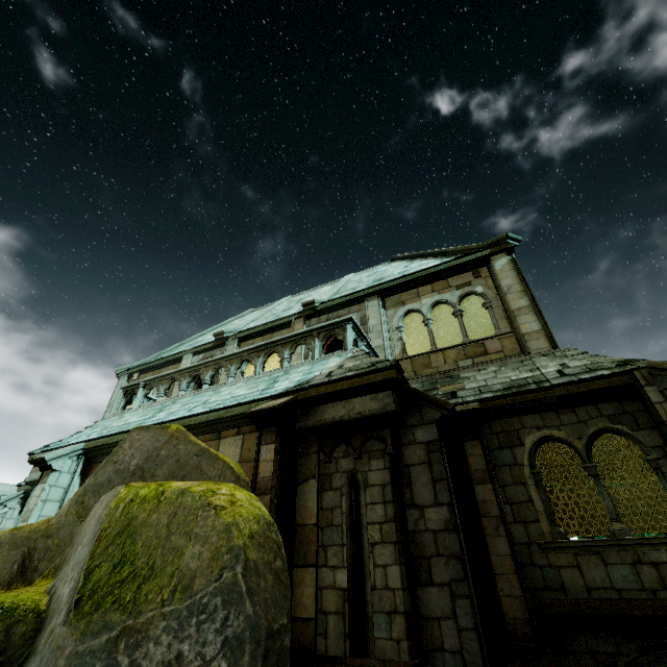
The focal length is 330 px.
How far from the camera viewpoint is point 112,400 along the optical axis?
53.4 feet

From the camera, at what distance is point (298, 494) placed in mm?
6156

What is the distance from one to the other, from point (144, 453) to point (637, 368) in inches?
353

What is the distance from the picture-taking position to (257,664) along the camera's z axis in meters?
2.29

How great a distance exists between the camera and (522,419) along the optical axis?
7152 millimetres

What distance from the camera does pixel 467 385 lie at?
8477 millimetres

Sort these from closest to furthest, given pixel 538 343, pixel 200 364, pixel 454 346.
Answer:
pixel 538 343 < pixel 454 346 < pixel 200 364

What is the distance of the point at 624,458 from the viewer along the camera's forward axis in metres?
7.53

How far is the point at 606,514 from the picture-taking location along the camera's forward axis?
592 cm

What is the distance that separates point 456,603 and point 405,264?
44.1 ft

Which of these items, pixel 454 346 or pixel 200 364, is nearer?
pixel 454 346

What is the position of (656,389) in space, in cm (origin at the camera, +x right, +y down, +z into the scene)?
(594, 103, 614)

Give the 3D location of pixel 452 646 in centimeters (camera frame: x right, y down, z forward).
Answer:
(160, 420, 447)

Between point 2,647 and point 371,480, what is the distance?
179 inches

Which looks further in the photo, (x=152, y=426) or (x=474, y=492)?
(x=474, y=492)

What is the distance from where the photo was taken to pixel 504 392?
24.3 ft

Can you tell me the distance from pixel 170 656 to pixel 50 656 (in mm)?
805

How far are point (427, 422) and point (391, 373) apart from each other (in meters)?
1.15

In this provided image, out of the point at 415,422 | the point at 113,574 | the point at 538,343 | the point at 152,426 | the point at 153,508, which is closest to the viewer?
the point at 113,574

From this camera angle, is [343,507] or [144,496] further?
[343,507]

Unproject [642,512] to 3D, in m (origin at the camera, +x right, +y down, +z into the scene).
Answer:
(6.51, 3.77, 7.03)

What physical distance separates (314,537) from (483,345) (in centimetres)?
684

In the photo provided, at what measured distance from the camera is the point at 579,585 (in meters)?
5.49
